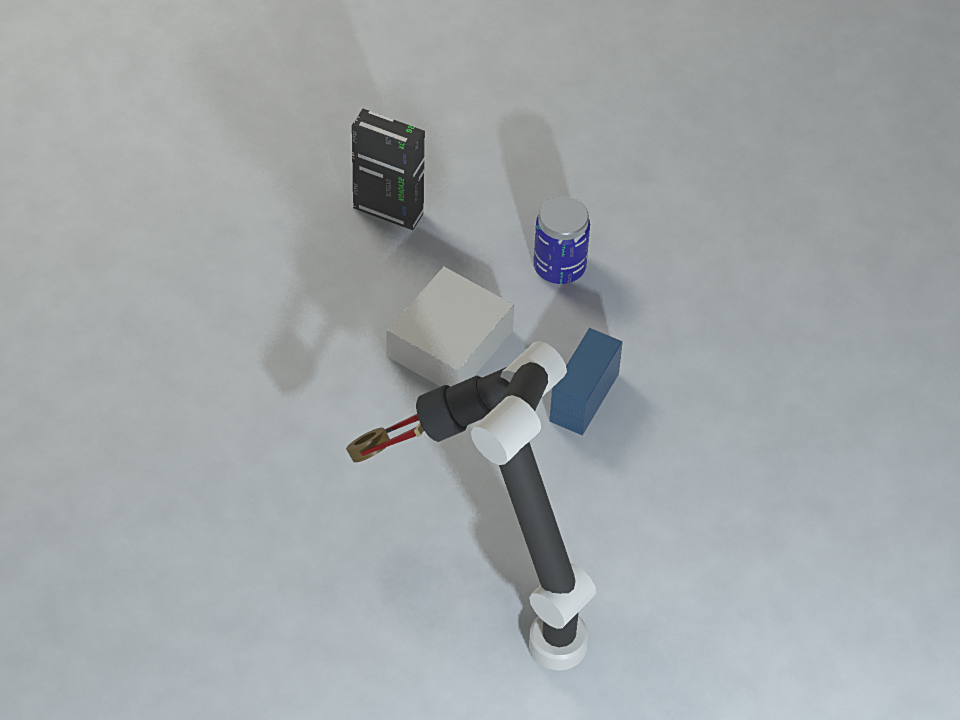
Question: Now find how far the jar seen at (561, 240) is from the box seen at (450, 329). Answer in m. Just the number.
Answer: 0.20

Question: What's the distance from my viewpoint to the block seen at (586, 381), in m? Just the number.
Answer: 3.66

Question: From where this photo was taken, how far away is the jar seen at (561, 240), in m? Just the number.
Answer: 3.77

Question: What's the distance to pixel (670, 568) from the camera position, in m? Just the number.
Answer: 3.58

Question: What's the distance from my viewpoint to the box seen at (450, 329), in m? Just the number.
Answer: 3.72

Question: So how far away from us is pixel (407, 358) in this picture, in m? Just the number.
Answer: 3.74

